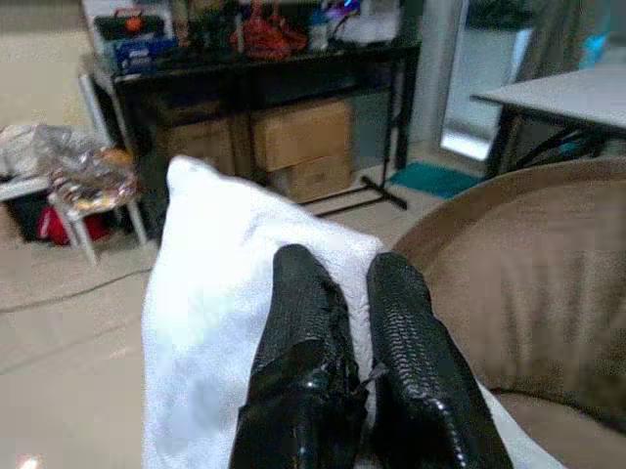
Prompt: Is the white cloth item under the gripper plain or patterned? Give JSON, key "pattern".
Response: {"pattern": "plain"}

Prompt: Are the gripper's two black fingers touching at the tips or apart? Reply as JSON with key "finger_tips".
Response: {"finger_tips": "apart"}

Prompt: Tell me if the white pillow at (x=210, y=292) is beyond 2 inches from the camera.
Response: Yes

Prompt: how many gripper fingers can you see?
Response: There are two gripper fingers in view.

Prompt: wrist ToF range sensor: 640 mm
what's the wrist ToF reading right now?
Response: 640 mm

